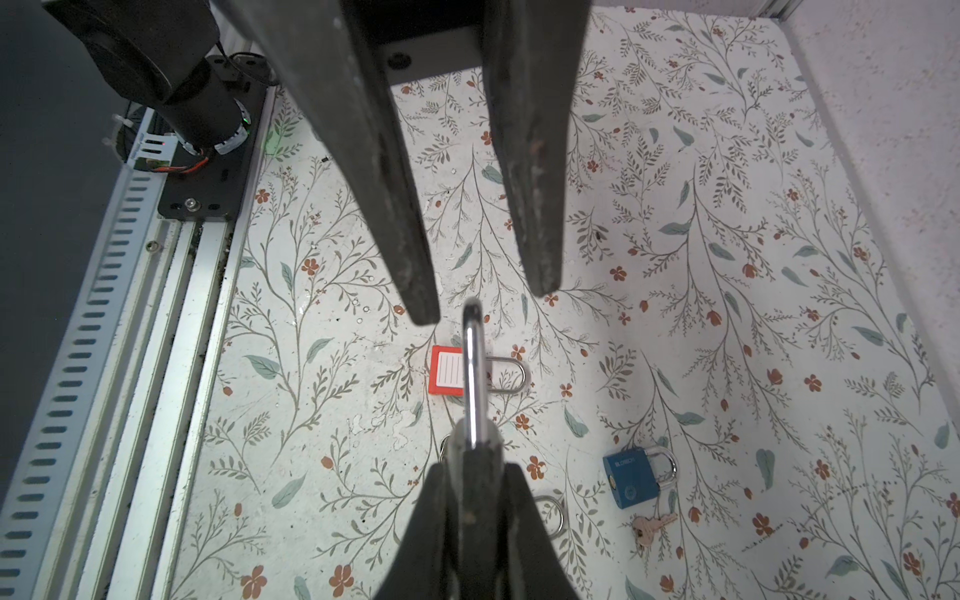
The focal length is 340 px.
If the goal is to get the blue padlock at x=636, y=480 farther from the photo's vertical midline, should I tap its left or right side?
left

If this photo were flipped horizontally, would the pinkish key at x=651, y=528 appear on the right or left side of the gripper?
left

